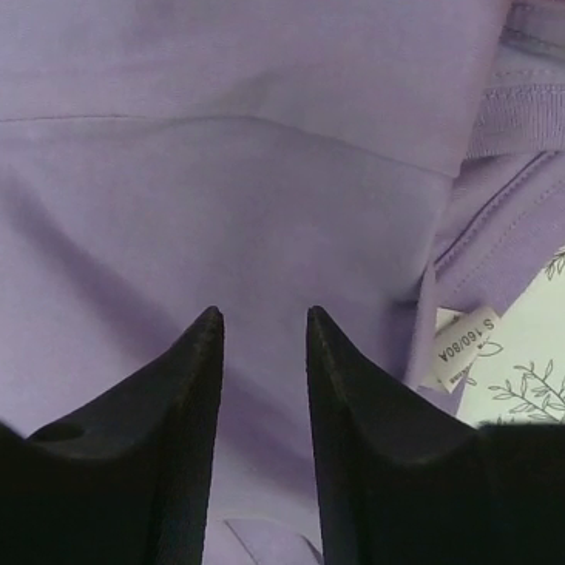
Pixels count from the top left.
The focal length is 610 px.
(1) Which way does the lavender cloth at x=91, y=104 travel if it's shoved outward, away from the photo's middle, left or right?
Solution: left
(2) Which side of the white label at x=462, y=337 is its near side to the gripper, right or left, as the camera sees it?
Solution: left
(3) Which way should the gripper drift, right or left, to steer clear of the white label at x=462, y=337?
Solution: left
